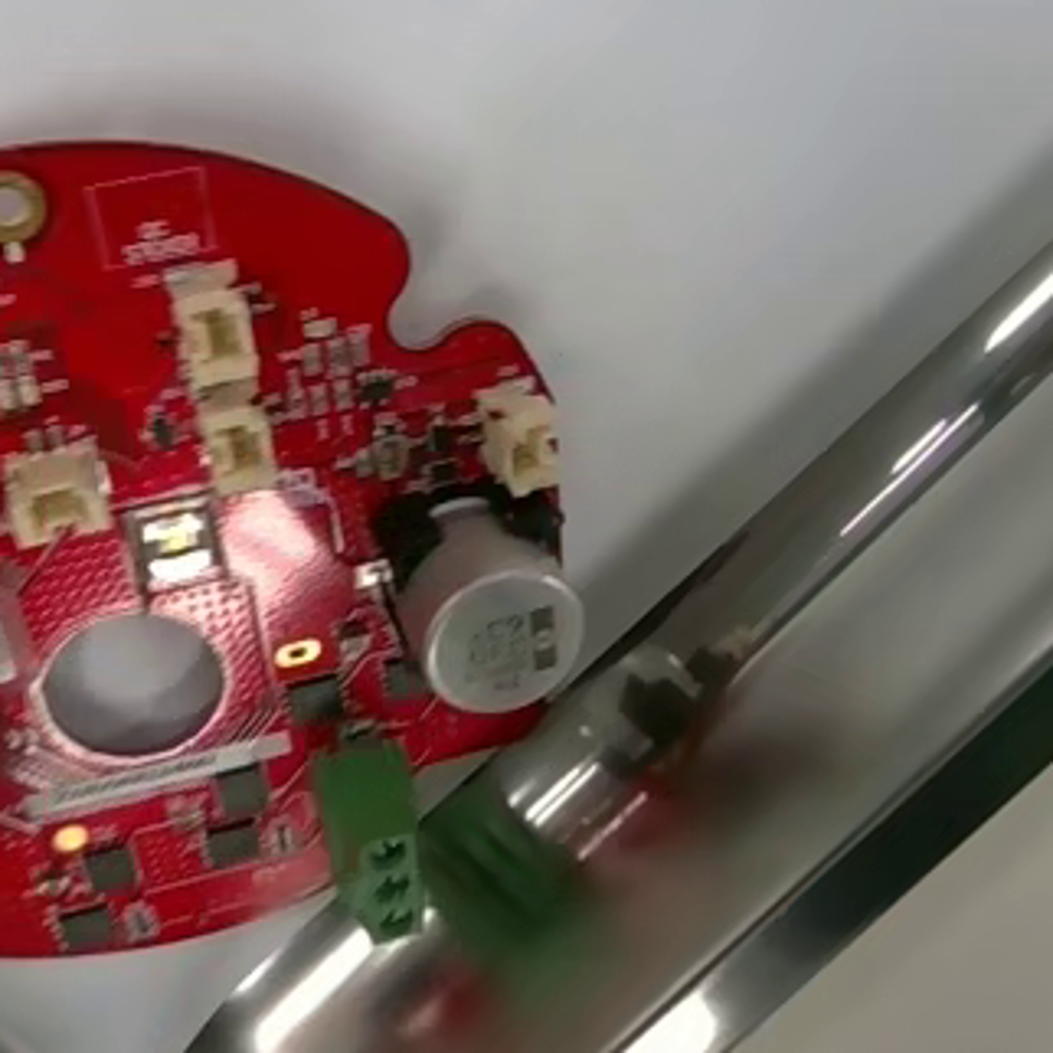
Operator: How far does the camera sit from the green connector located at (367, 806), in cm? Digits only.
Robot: 13.3
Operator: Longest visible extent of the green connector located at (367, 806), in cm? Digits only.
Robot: 2.1
